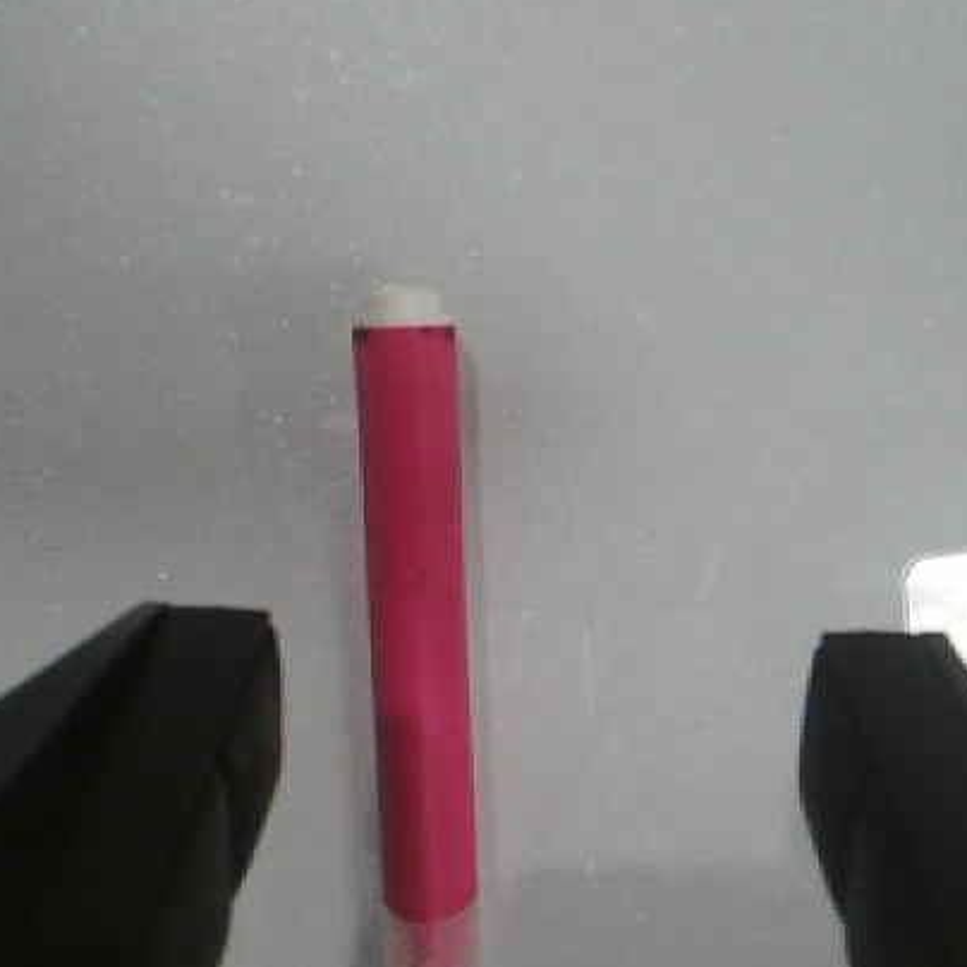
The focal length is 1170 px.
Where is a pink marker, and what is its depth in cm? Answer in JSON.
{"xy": [403, 341], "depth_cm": 17.0}
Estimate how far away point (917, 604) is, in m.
0.193
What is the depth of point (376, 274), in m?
0.186
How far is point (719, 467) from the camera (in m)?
0.190
